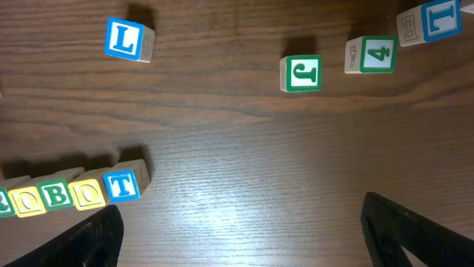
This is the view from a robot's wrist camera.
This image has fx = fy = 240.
offset to the green-lettered cube @ [371, 50], gripper frame (inches): 4.5 to the right, 2.0 up and 5.5 forward
axial distance tip to the green-framed block @ [53, 189] (inches): 4.4
the green-framed block @ [53, 189] horizontal side vs hand: left
